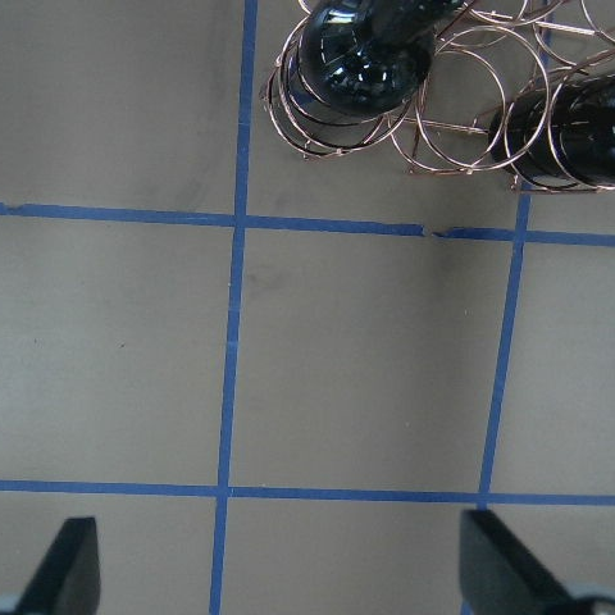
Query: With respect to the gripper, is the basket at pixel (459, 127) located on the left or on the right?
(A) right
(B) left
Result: A
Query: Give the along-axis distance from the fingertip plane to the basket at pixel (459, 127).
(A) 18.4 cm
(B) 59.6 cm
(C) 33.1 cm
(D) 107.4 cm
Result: C
